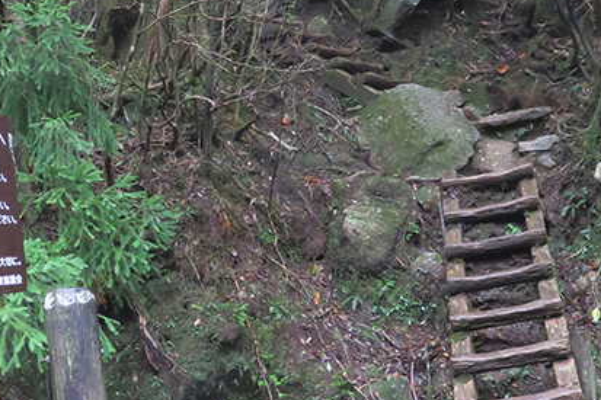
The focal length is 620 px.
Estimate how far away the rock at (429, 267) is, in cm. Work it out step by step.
Endpoints: (409, 268), (444, 268)
True size ≈ 33.2 cm
Apparent size = 444 - 409 = 35 px
Depth = focal length × true size / apparent size = 620 × 33.2 / 35 = 588.1 cm
